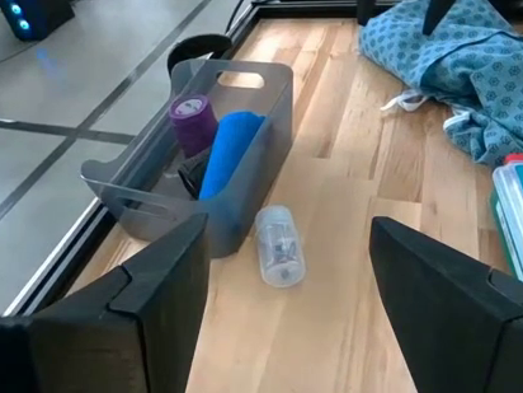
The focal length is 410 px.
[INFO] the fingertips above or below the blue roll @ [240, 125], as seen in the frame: below
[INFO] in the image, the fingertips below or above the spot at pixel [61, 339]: above
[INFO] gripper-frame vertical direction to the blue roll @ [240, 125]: down
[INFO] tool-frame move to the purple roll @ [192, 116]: 2.9 in to the left, then 1.5 in down, then 12.7 in forward
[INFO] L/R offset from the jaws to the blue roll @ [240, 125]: 0.9 in to the left
